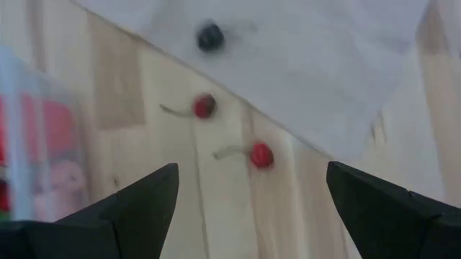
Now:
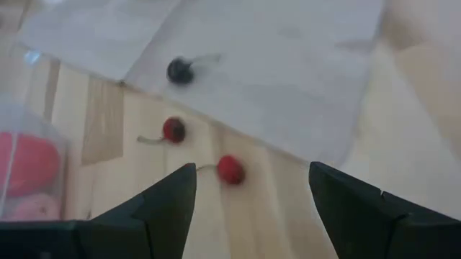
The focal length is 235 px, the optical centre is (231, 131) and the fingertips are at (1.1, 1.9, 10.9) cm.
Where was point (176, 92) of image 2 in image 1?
[202, 60]
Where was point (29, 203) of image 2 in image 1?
[59, 172]
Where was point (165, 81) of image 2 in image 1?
[190, 44]
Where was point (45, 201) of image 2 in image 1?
[73, 170]
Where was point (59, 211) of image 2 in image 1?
[85, 178]
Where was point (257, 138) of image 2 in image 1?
[284, 125]
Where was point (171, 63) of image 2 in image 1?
[204, 28]
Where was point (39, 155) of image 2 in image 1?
[58, 123]
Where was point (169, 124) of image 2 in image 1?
[200, 102]
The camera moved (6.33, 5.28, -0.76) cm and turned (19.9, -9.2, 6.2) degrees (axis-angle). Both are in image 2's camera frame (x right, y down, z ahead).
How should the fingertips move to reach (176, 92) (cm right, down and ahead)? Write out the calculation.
Match in image 1: (202, 60)
Lens distortion: small
Without the rotation = (202, 60) rotated by (-19.9, 9.2, -6.2) degrees = (238, 145)
Shift in x = 238 - 176 = 62 px
Pixels from centre = 238 - 231 = 7 px
Depth = (focal length · move right - pixels from centre · move ahead) / shift = (235 · 6.33 - 7 · (-0.76)) / 62 = (1487.55 - (-5.32)) / 62 = 1492.87 / 62 = 24.1 cm
Right of the camera = (x - centre x) · depth / focal length = (176 - 231) · 24.1 / 235 = -5.6 cm
Down from the camera = (y - centre y) · depth / focal length = (92 - 131) · 24.1 / 235 = -4.0 cm
From the fingertips = (right, down, depth) - fingertips = (-5.6, -4.0, 24.1) - (1.1, 1.9, 10.9) = (-6.7, -5.9, 13.2) cm
If I closed now, would that point be between the fingertips? no
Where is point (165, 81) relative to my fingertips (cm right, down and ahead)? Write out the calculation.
Match in image 1: (190, 44)
Lens distortion: small
Without the rotation = (190, 44) rotated by (-19.9, 9.2, -6.2) degrees = (226, 132)
Shift in x = 226 - 165 = 61 px
Pixels from centre = 226 - 231 = -5 px
Depth = (focal length · move right - pixels from centre · move ahead) / shift = (235 · 6.33 - (-5) · (-0.76)) / 61 = (1487.55 - 3.8) / 61 = 1483.75 / 61 = 24.3 cm
Right of the camera = (x - centre x) · depth / focal length = (165 - 231) · 24.3 / 235 = -6.8 cm
Down from the camera = (y - centre y) · depth / focal length = (81 - 131) · 24.3 / 235 = -5.2 cm
From the fingertips = (right, down, depth) - fingertips = (-6.8, -5.2, 24.3) - (1.1, 1.9, 10.9) = (-7.9, -7.1, 13.4) cm
If I closed now, would that point be between the fingertips? no
